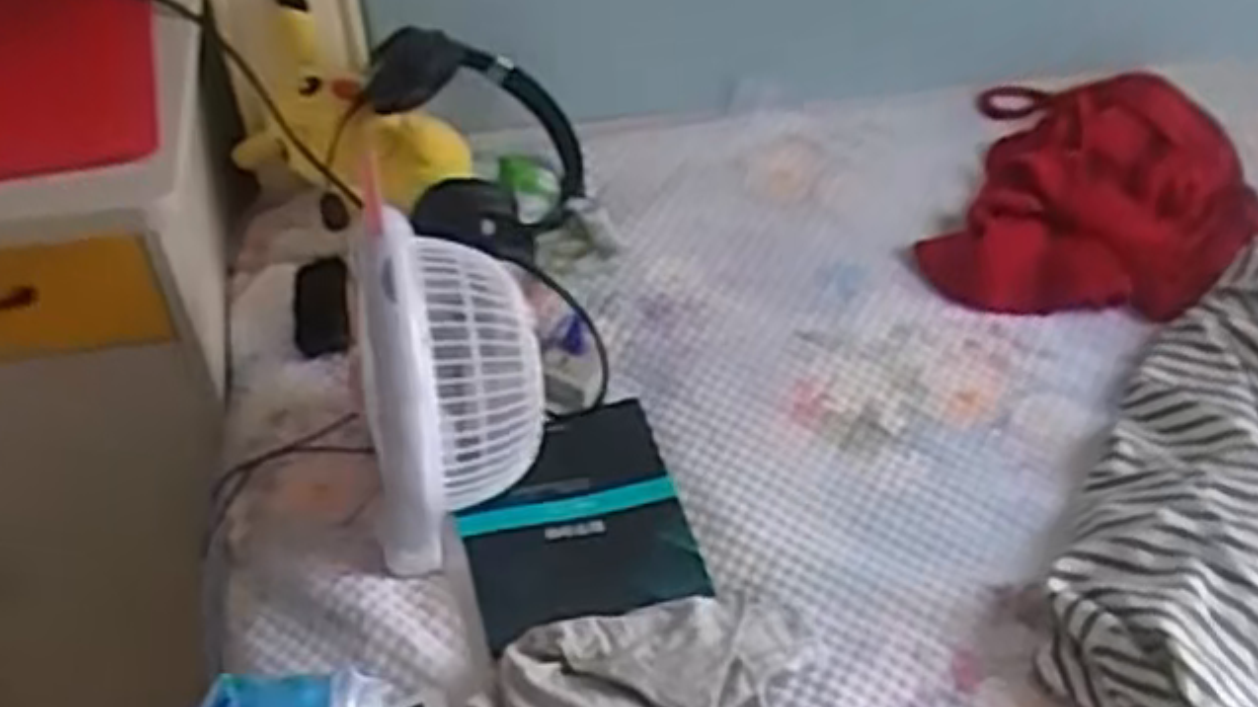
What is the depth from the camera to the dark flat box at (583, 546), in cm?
115.4
